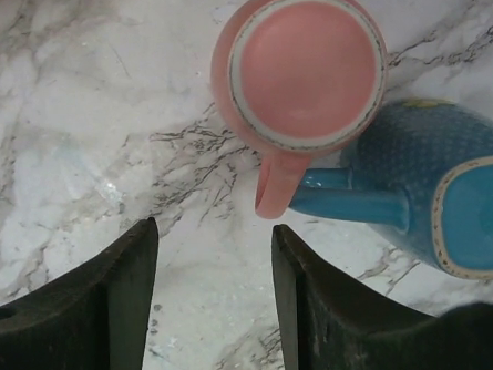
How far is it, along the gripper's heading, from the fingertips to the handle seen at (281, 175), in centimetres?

3.7

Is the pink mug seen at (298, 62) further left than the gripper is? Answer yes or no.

No.

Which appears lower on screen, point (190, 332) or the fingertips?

Point (190, 332).

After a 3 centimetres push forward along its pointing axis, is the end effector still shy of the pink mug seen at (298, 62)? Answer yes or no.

Yes.

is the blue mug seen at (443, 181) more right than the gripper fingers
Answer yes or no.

Yes.

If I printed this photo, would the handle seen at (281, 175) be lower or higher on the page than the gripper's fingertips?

Higher.

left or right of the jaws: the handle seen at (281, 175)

right

